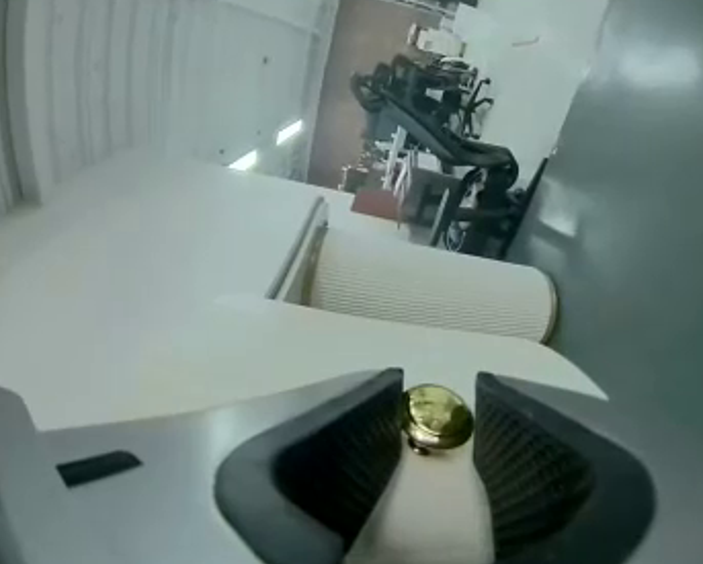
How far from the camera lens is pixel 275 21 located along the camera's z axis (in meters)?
3.589

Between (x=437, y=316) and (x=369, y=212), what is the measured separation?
1.324 metres

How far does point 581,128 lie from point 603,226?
0.372 meters

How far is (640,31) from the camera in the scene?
42.6cm

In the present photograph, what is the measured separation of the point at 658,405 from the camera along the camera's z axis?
40.5 centimetres

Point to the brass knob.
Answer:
(437, 417)

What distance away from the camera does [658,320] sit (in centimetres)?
43.0

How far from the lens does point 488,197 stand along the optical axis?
114.3 cm

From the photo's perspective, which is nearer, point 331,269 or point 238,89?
point 331,269

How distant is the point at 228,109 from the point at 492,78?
3.139 metres

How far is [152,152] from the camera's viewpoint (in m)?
2.325

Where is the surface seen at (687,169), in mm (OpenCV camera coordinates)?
(651, -201, 354)

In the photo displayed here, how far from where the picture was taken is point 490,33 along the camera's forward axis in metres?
2.550

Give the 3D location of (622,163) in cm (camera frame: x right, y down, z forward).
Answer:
(66.7, -28.4, 54.5)

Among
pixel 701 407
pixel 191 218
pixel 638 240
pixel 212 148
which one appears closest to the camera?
pixel 701 407

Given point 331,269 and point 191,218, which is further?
point 191,218

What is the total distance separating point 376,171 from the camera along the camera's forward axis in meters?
4.027

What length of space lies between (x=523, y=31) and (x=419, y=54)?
326.4 cm
